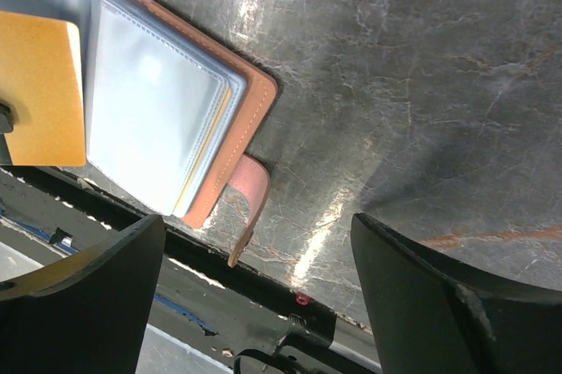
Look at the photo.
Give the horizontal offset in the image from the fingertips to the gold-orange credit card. 10.0 centimeters left
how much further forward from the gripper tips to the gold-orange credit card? Roughly 4.4 centimeters
